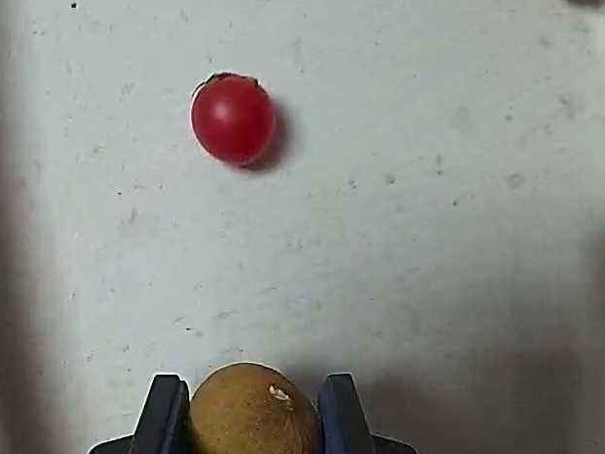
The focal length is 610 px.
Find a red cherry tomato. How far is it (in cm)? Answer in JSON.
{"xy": [234, 114], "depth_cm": 13.8}
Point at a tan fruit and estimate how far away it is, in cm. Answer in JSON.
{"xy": [256, 441], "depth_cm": 10.4}
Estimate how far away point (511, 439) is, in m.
0.149
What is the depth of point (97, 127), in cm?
15.2
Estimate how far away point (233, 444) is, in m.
0.105
